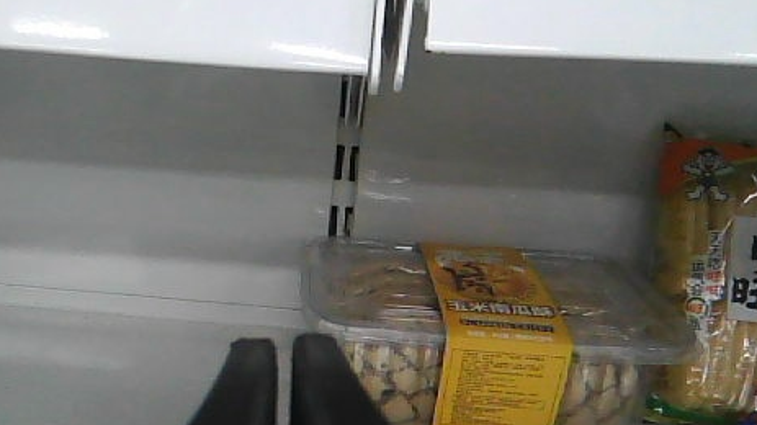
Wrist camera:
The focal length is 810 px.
Question: State whether the yellow label seen at x=510, y=347 appears left or right of the gripper.
Answer: Right

Question: Would the gripper still be short of the yellow label seen at x=510, y=347 after advancing 200 mm in the direction it points?
Answer: Yep

